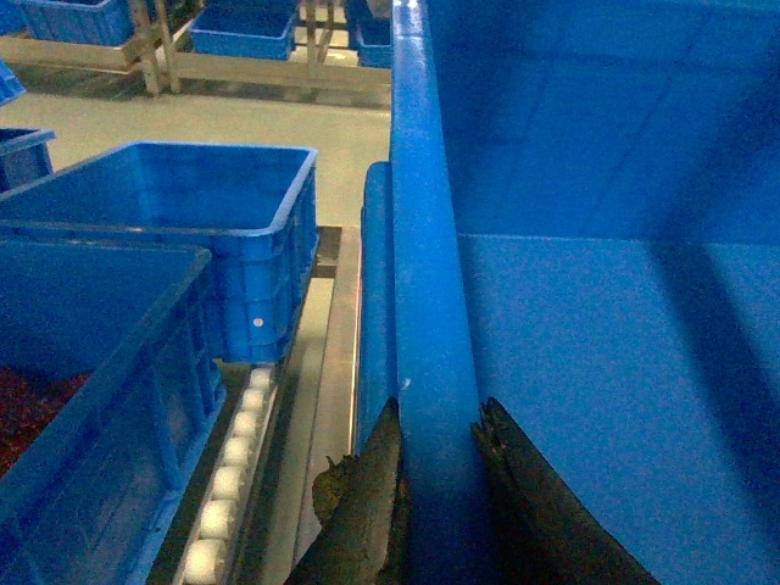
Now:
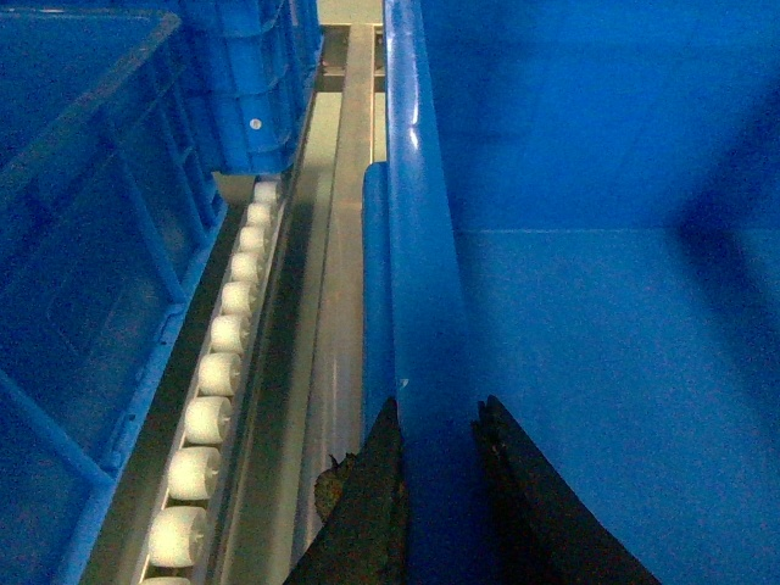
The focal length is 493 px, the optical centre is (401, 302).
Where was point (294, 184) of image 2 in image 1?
[285, 368]
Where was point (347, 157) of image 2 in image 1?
[335, 350]
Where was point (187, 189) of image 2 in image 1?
[196, 385]
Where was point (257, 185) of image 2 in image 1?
[253, 372]
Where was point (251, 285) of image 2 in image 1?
[241, 469]
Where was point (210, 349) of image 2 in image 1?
[198, 535]
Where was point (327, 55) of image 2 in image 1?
[321, 249]
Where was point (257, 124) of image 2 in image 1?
[259, 323]
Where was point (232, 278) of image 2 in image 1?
[224, 462]
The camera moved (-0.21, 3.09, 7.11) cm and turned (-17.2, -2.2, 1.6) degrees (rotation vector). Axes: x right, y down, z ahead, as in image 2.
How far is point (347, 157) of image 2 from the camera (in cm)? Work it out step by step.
Match in image 1: (335, 350)
Lens distortion: small
Without the rotation = (335, 350) rotated by (17.2, 2.2, -1.6) degrees = (353, 202)
Parallax in y = 202 - 157 = 45 px
Pixels from centre = 202 - 302 = -100 px
Depth = (focal length × move down - pixels from centre × move ahead) / parallax = (493 × 3.09 - (-100) × 7.11) / 45 = (1523.37 - (-711)) / 45 = 2234.37 / 45 = 49.7 cm
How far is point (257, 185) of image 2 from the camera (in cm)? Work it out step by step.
Match in image 1: (253, 372)
Lens distortion: small
Without the rotation = (253, 372) rotated by (17.2, 2.2, -1.6) degrees = (273, 227)
Parallax in y = 227 - 185 = 42 px
Pixels from centre = 227 - 302 = -75 px
Depth = (focal length × move down - pixels from centre × move ahead) / parallax = (493 × 3.09 - (-75) × 7.11) / 42 = (1523.37 - (-533.25)) / 42 = 2056.62 / 42 = 49.0 cm
